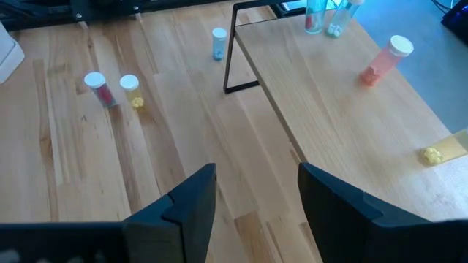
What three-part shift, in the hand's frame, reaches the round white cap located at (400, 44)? Right by 16.7 cm, then up by 5.4 cm, then forward by 17.9 cm.
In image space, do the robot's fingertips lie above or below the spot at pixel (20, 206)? Above.
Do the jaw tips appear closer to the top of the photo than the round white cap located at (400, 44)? No.
